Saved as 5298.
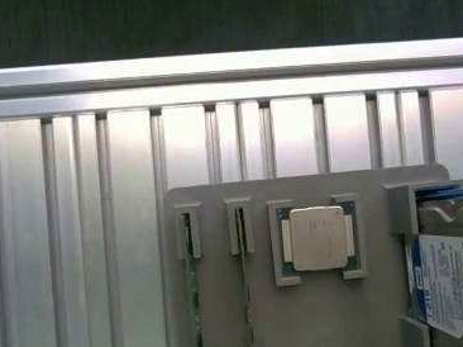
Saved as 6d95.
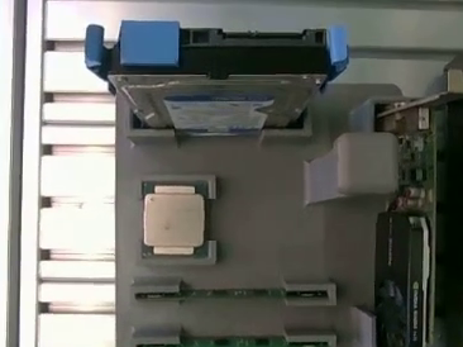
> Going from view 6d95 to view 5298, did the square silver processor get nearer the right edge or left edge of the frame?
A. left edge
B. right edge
B. right edge
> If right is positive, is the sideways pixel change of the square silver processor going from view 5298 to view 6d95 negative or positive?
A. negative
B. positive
A. negative
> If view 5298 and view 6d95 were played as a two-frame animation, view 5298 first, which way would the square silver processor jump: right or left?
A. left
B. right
A. left
